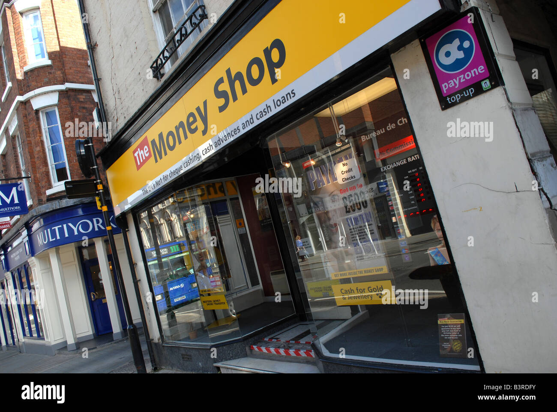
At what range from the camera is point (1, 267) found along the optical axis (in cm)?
1816

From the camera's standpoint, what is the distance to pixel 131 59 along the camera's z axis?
24.8 feet

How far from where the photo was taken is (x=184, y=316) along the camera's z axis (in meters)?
7.77

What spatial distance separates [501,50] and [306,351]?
14.1 feet

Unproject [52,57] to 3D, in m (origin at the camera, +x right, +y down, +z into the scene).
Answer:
(-7.90, -5.17, 13.04)

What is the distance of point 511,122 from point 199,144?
407 centimetres

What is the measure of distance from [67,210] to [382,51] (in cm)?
1132

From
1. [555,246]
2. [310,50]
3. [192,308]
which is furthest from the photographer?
[192,308]

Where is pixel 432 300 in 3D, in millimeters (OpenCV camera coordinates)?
(1662, 1016, 4016)

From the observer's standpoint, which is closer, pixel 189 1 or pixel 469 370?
pixel 469 370

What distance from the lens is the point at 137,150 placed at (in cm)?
736

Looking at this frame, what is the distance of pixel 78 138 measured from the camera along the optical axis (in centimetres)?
1308

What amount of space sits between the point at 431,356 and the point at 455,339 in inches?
13.6

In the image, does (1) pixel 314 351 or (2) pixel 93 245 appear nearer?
(1) pixel 314 351

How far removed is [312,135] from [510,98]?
2.28 m

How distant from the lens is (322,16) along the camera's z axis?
11.6ft

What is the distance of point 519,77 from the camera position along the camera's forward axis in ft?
9.57

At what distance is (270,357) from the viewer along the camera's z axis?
6000 mm

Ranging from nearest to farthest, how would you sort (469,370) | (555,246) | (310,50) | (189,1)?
(555,246), (469,370), (310,50), (189,1)

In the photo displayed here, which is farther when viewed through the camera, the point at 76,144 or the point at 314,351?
the point at 76,144

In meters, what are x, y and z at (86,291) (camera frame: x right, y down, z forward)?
(-6.99, 3.10, 13.60)

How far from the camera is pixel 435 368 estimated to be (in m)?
3.39

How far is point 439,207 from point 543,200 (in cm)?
75
